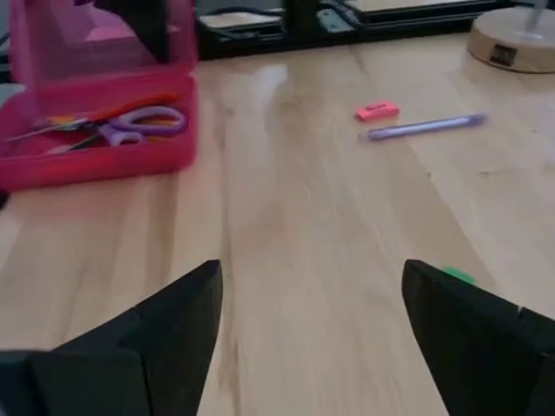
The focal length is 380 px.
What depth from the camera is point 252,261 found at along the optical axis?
0.292 meters

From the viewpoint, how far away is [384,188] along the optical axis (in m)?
0.340

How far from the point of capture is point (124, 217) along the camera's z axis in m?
0.334

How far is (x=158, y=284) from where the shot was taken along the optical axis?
0.281 metres

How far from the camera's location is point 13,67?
0.432 metres

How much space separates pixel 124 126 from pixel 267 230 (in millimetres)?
195

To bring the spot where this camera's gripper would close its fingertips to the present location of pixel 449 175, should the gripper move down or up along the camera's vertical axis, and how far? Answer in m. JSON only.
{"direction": "up", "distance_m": 0.050}

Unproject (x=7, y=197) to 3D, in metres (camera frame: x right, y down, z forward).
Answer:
(-0.264, -0.011, 0.361)

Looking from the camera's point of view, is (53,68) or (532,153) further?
(53,68)

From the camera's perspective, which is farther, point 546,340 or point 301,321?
point 301,321

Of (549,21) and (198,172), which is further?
(549,21)

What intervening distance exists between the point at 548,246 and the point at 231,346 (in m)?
0.250

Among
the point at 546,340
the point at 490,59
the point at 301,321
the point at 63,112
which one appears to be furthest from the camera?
the point at 490,59

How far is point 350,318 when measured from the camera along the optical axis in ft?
0.835

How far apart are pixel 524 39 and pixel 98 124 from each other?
0.520m

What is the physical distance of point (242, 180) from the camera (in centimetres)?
35.9

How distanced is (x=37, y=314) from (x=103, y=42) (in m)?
0.341

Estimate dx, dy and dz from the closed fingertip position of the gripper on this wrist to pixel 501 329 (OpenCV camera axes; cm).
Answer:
(3.0, 0.3, -4.3)

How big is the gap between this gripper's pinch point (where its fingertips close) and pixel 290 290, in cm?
16.8

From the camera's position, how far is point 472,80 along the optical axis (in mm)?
468

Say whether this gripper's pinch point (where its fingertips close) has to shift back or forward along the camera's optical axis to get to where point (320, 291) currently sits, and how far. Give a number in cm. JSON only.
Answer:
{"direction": "forward", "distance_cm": 16.1}

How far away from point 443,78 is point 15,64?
519 mm

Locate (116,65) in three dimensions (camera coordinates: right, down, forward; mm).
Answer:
(-199, -176, 457)

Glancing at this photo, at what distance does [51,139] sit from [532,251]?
0.485 meters

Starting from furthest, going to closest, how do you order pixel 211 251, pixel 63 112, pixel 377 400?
1. pixel 63 112
2. pixel 211 251
3. pixel 377 400

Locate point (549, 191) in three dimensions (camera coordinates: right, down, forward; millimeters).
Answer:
(240, -15, 328)

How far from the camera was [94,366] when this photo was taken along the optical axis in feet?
0.148
